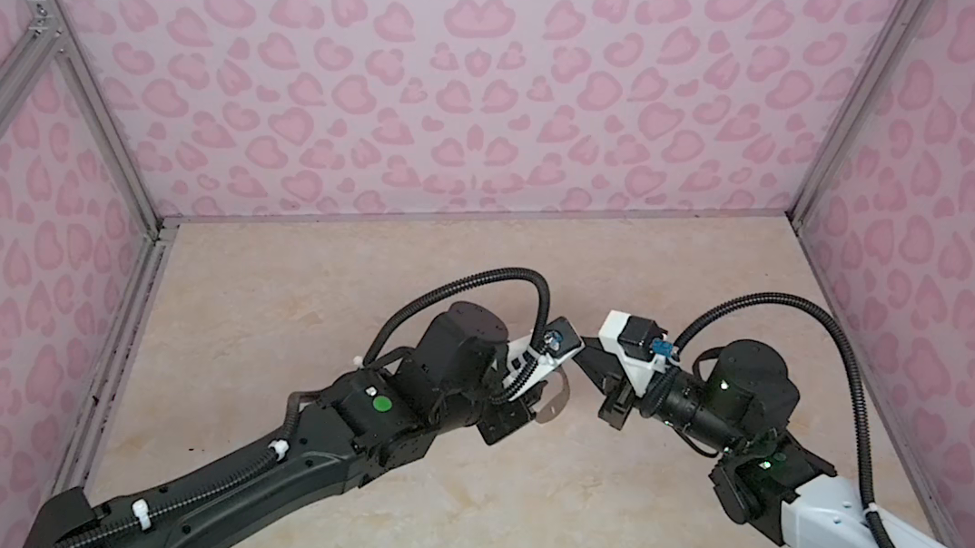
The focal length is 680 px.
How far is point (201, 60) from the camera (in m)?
1.019
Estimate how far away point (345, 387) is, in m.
0.558
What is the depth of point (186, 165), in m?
1.168
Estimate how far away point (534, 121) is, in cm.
111.1
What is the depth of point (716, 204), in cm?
125.2
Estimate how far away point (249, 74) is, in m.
1.042
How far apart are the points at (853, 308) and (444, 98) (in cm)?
76.0
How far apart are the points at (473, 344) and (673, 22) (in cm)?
66.5
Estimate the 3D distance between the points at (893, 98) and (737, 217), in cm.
30.4
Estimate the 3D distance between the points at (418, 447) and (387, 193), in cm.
73.1
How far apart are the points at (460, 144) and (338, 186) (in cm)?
23.4
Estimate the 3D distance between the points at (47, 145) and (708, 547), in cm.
105.1
